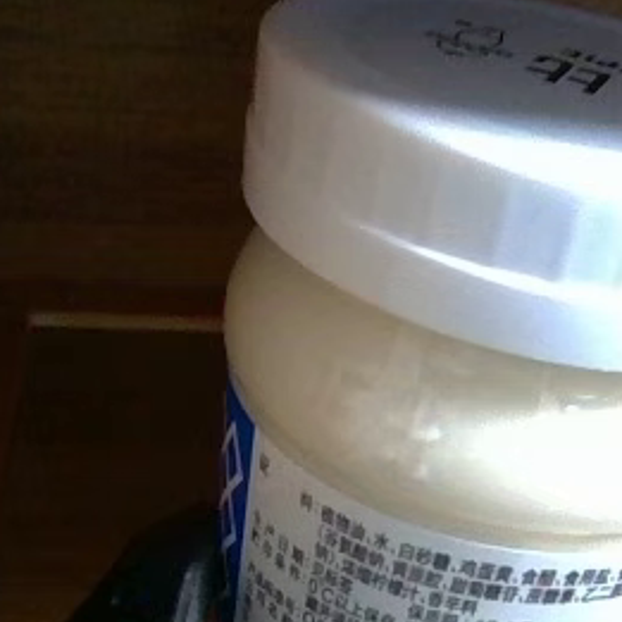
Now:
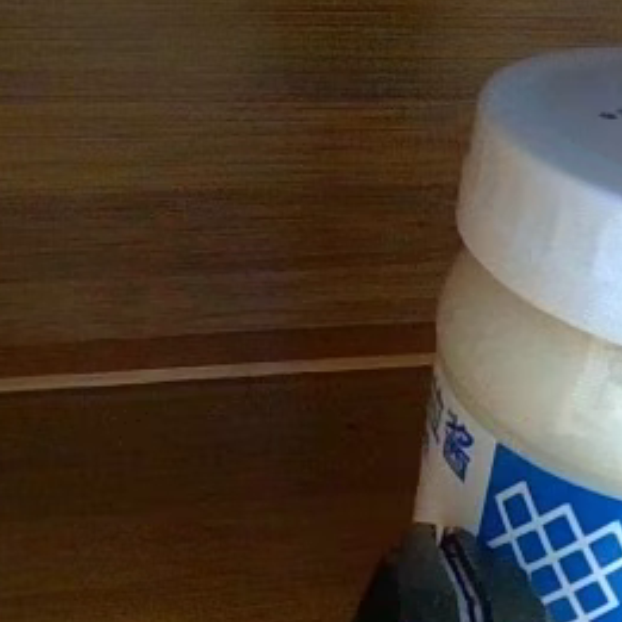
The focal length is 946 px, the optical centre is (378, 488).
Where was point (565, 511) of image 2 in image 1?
moved
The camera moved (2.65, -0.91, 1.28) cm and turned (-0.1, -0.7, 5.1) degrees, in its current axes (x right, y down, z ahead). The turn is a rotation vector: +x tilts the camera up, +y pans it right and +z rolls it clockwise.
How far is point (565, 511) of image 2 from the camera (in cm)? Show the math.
Same point in image 1: it moved, so can't triangulate
Depth ≈ 11.5 cm
